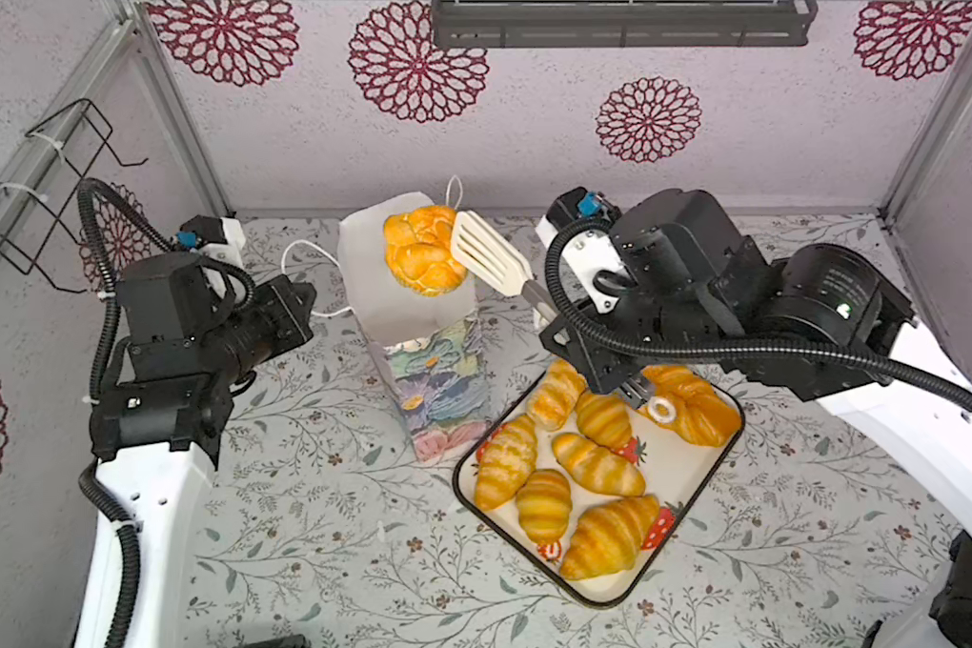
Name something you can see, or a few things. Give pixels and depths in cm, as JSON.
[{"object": "large fake croissant bottom", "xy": [607, 539], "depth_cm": 83.0}, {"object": "small striped fake bun", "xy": [544, 495], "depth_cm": 87.3}]
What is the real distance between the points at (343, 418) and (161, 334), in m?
0.474
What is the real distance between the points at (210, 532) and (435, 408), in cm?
33.0
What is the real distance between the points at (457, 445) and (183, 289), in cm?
48.8
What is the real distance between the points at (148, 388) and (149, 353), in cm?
3.9
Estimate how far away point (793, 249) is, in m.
1.198
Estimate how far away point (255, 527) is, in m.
0.894
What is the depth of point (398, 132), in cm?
115.9
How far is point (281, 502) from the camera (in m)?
0.915
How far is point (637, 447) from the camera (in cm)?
96.1
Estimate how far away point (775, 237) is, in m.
1.214
